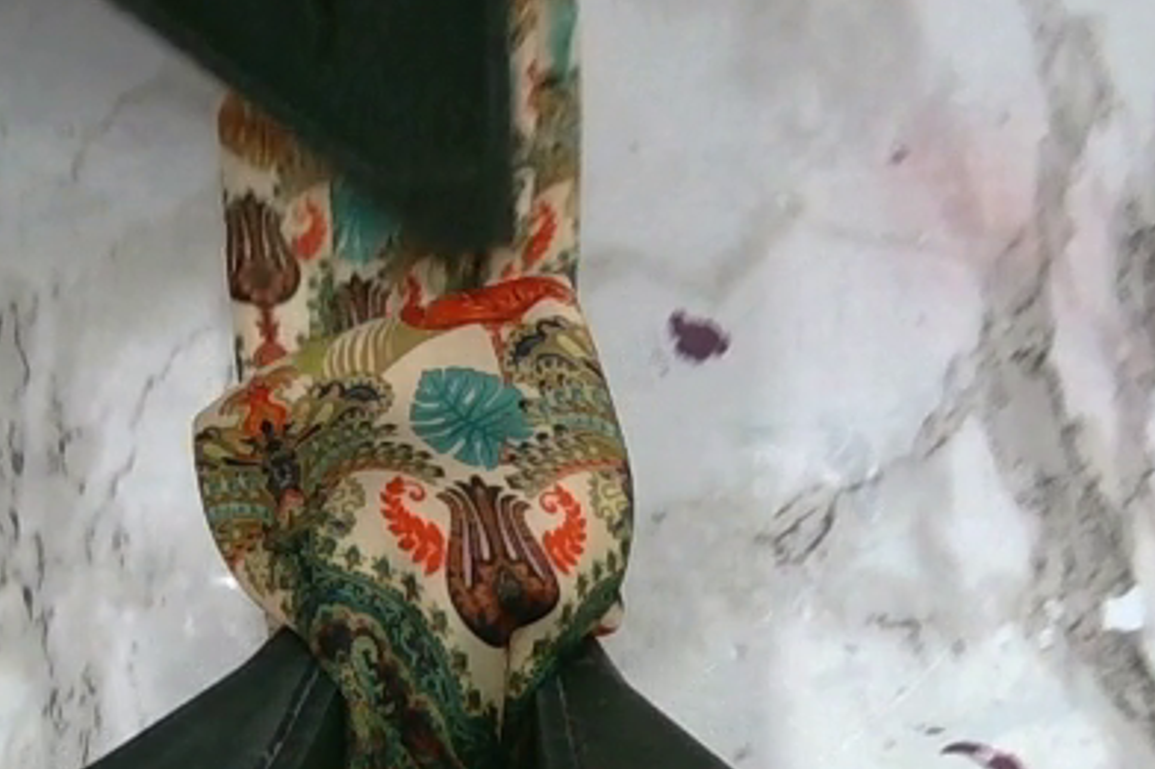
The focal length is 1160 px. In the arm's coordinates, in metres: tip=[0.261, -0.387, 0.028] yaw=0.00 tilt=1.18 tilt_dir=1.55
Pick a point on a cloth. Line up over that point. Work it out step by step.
Cloth: pixel (411, 458)
Spot straight below the gripper: (444, 619)
Error right in the picture: about -0.004 m
Error up in the picture: about 0.009 m
Picture right, in the arm's axes = (cos(yaw), sin(yaw)) = (cos(0.00), sin(0.00)) = (1.000, 0.000)
Picture up, in the arm's axes = (-sin(yaw), cos(yaw)) = (0.000, 1.000)
Move = error right * picture right + error up * picture up = -0.004 * (1.000, 0.000) + 0.009 * (0.000, 1.000) = (-0.004, 0.009) m
New position = tip + move = (0.261, -0.387) + (-0.004, 0.009) = (0.257, -0.378) m
Length of the move = sqrt((-0.004)^2 + 0.009^2) = 0.010 m
Lined up to begin with (within 0.02 m)? 0.010 < 0.02, so yes
